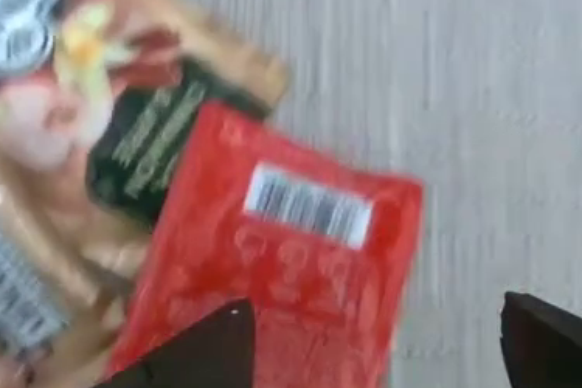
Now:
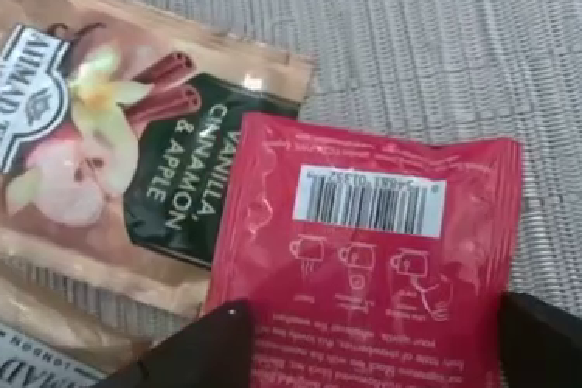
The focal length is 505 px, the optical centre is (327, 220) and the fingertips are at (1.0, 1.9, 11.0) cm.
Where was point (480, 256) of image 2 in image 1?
[387, 269]
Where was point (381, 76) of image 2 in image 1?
[339, 97]
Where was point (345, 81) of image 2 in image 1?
[314, 95]
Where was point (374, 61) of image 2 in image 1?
[336, 85]
